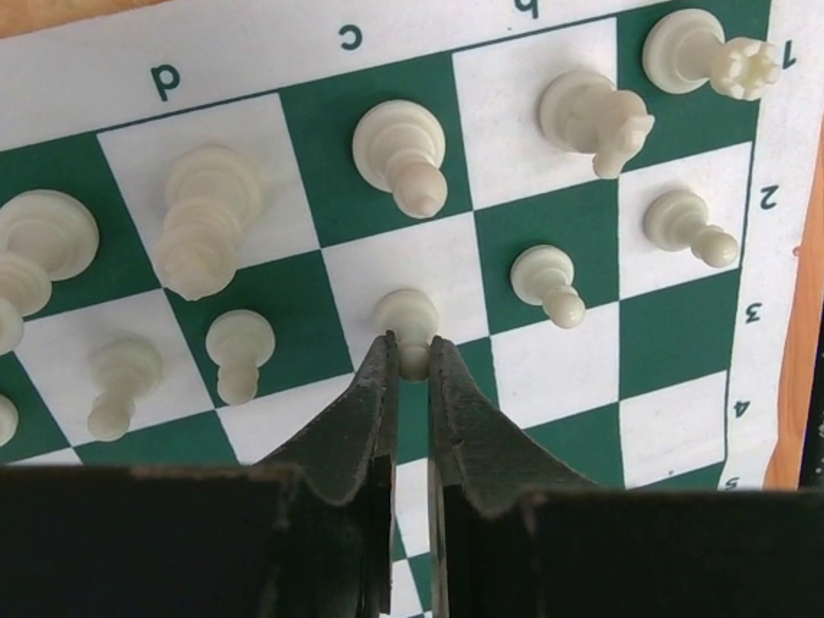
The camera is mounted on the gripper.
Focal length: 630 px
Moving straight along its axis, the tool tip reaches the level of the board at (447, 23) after 40 mm.
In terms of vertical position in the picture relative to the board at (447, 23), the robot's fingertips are further down.
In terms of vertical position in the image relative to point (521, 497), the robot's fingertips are further up.
